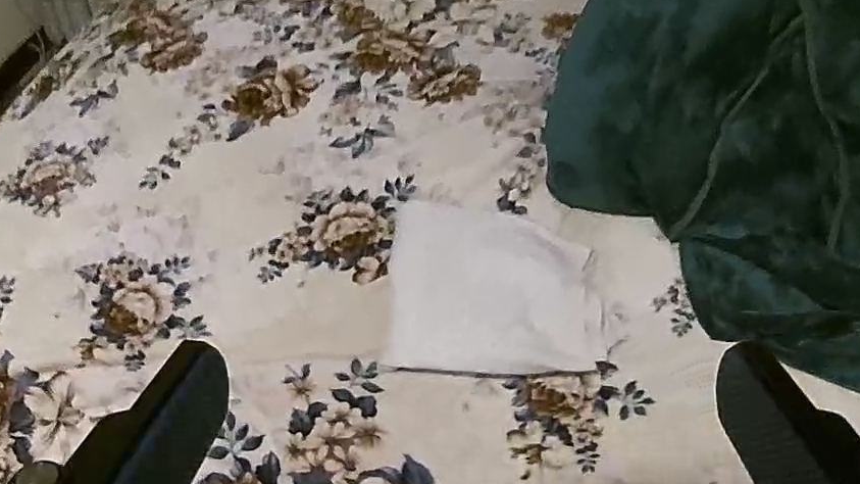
If you swept your gaze across the photo from one side edge to the other, which edge, left or right, should you start from to reach the teal garment at (807,95) as late as possible?
a. left
b. right
-> a
Suppose a sheet of paper hides the photo's right half. Would most of the teal garment at (807,95) be hidden?
a. no
b. yes
-> b
